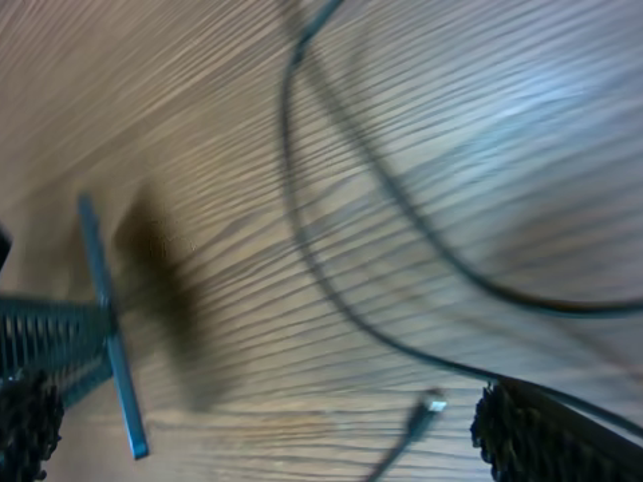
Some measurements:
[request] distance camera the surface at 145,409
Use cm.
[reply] I'd say 33.8 centimetres.
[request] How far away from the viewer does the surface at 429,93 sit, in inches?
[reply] Looks like 8.8 inches.
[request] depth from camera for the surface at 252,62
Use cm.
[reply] Its depth is about 26.0 centimetres.
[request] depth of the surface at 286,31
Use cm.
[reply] I'd say 24.9 centimetres.
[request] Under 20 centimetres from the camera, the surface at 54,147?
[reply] no
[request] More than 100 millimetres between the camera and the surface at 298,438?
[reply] yes
